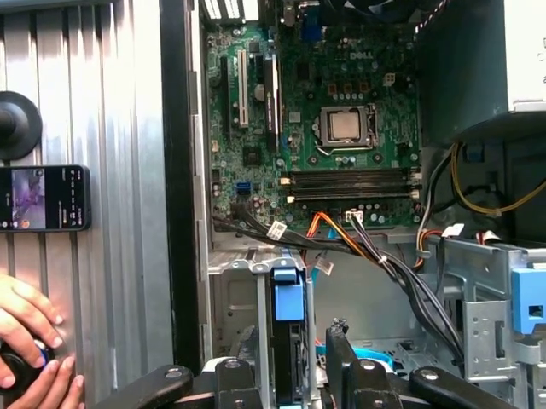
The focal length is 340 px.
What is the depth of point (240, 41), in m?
0.39
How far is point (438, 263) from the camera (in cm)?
33.0
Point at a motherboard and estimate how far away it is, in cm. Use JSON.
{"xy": [313, 129], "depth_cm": 39.2}
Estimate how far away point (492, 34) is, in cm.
26.7
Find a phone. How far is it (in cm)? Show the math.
Location: (43, 198)
Edges: (43, 166), (45, 231)
Size in pixels = √((45 − 43)² + (231 − 166)²) = 65 px
Real size ≈ 7.7 cm
Distance from the camera = focal length × real size ÷ size in pixels = 340 × 7.7 ÷ 65 = 40.3 cm
